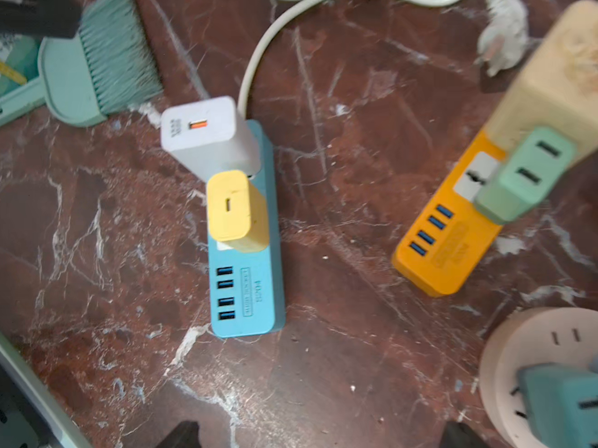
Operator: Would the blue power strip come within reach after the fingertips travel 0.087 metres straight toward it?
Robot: No
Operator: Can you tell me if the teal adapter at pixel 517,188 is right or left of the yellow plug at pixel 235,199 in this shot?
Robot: Right
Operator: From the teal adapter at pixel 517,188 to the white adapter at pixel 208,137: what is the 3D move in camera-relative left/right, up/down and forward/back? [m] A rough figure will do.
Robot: Left 0.18 metres; up 0.04 metres; forward 0.03 metres
